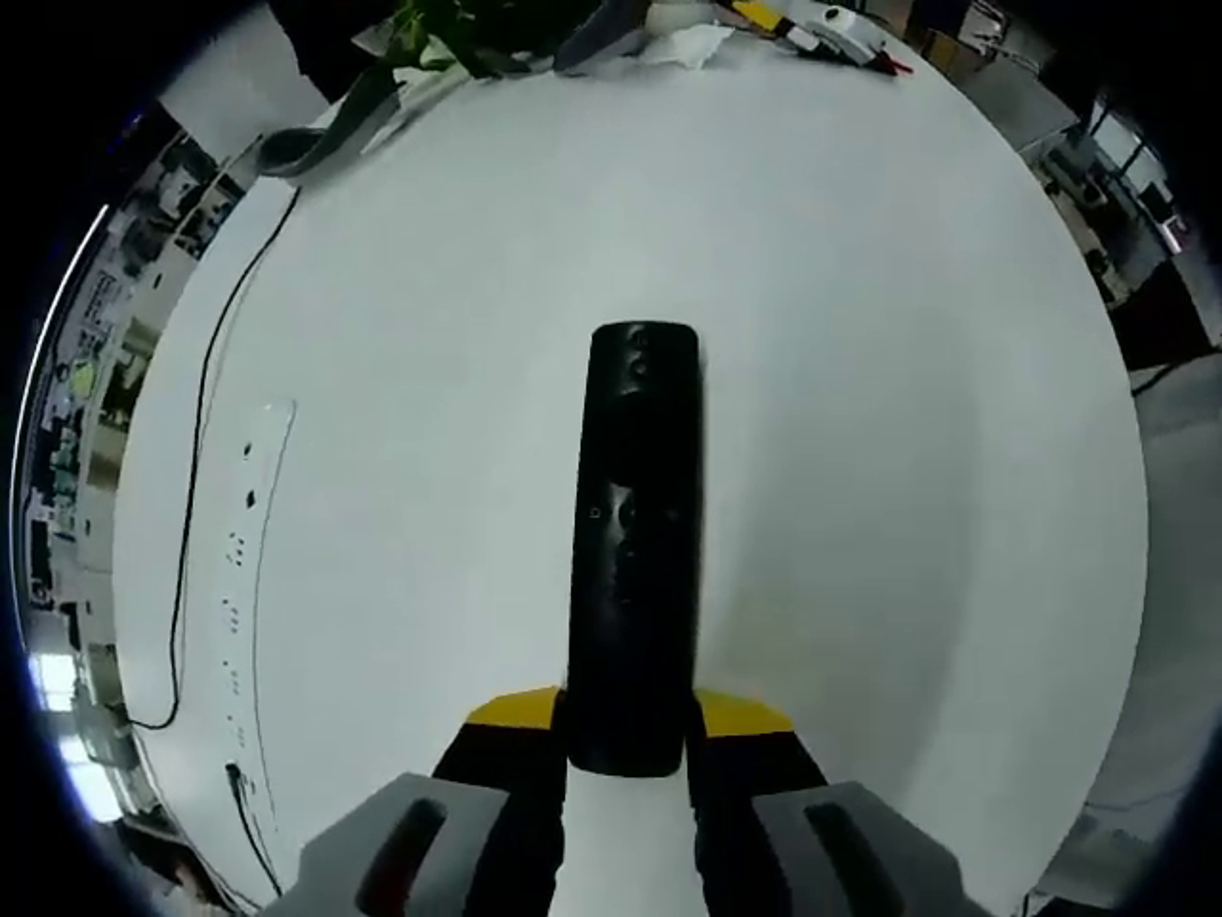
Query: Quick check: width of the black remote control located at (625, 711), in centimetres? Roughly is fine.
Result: 3 centimetres
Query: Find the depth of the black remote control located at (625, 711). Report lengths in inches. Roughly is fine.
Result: 4 inches
